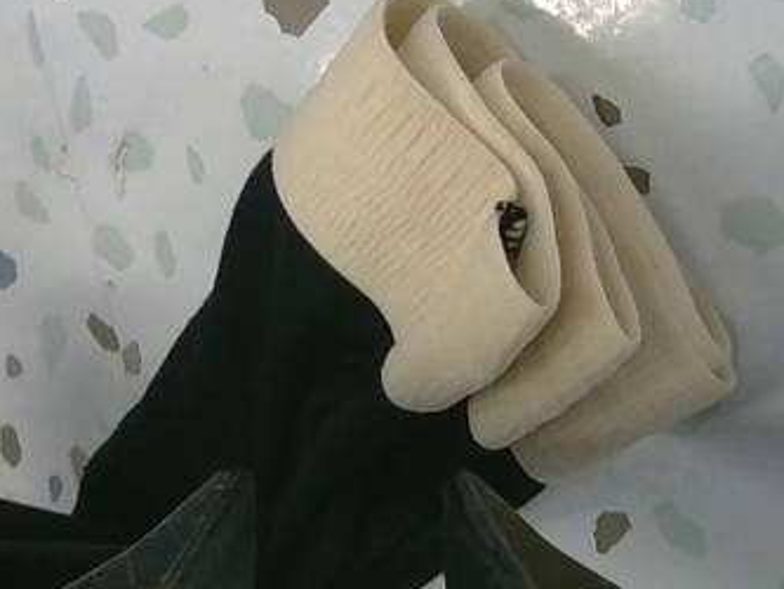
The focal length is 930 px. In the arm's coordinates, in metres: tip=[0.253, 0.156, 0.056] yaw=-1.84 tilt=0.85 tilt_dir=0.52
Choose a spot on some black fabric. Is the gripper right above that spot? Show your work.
Black fabric: pixel (269, 380)
Where the gripper would land: (452, 432)
Gap right in the picture ≈ -0.037 m
Gap up in the picture ≈ 0.004 m
Picture right, in the arm's axes = (cos(yaw), sin(yaw)) = (cos(-1.84), sin(-1.84)) = (-0.266, -0.964)
Picture up, in the arm's axes = (-sin(yaw), cos(yaw)) = (0.964, -0.266)
Move = gap right × picture right + gap up × picture up = -0.037 × (-0.266, -0.964) + 0.004 × (0.964, -0.266) = (0.014, 0.035) m
Target = tip + move = (0.253, 0.156) + (0.014, 0.035) = (0.267, 0.191) m
Distance to move = √(0.014² + 0.035²) = 0.038 m
Lined up (within 0.02 m)? 0.038 ≥ 0.02, so no
